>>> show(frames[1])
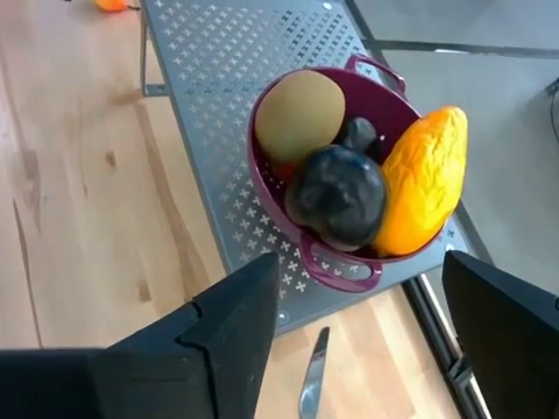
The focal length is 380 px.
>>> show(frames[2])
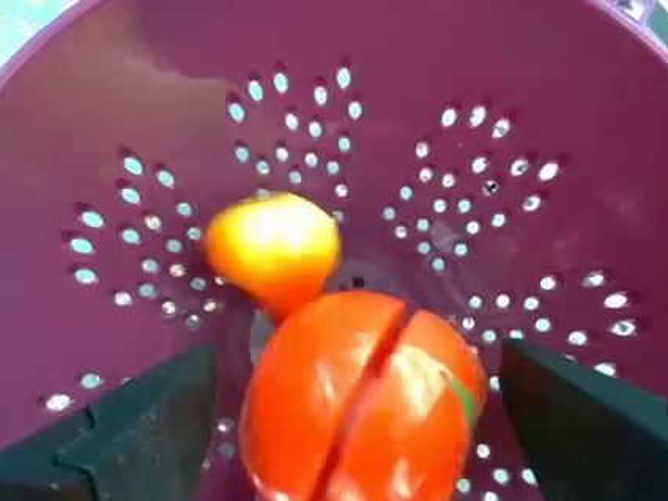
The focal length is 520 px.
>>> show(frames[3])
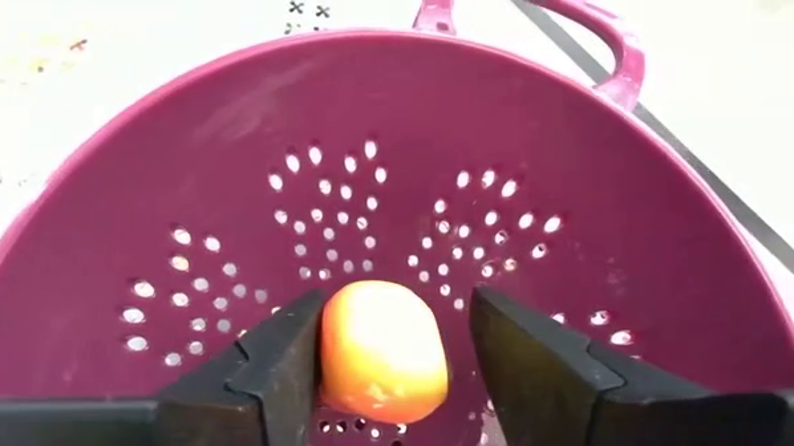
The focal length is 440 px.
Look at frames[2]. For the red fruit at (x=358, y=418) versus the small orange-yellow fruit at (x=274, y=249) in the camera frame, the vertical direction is down.
